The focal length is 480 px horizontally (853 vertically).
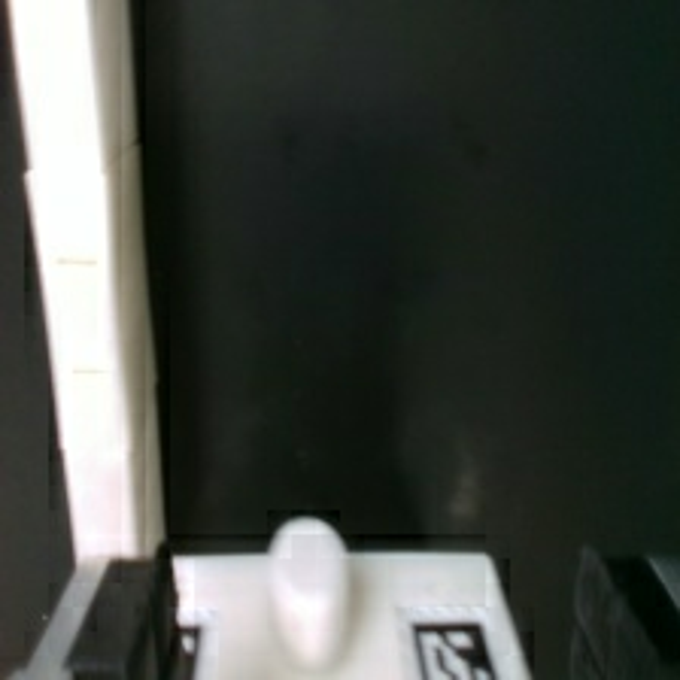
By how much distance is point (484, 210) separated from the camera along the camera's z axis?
17.6cm

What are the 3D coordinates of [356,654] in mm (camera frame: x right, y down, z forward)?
(3, 46, 123)

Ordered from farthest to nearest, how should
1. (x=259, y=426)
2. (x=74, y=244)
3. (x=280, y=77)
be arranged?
(x=259, y=426)
(x=280, y=77)
(x=74, y=244)

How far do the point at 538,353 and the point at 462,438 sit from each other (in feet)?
0.115

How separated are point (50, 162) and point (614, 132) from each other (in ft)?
0.602

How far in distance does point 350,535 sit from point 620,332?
0.118 metres

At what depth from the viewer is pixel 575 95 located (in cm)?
17.0

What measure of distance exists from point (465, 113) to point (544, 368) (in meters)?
0.068

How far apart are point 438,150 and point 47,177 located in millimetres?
122

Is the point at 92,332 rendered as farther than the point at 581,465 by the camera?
No

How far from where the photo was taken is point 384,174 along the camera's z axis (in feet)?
0.562

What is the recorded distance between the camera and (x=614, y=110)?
172 millimetres

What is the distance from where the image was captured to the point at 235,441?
190mm

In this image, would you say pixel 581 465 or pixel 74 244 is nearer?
pixel 74 244

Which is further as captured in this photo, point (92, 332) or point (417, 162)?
point (417, 162)

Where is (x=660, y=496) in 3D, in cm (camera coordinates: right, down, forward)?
(13.7, 4.0, 20.9)

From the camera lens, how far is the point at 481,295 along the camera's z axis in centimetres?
18.4

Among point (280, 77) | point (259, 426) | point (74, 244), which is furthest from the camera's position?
point (259, 426)

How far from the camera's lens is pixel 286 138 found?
166mm

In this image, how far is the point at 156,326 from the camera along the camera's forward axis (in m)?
0.178

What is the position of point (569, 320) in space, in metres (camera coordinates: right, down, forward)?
(0.088, -0.003, 0.188)

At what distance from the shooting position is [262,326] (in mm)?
181

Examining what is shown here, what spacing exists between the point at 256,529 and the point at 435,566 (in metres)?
0.086
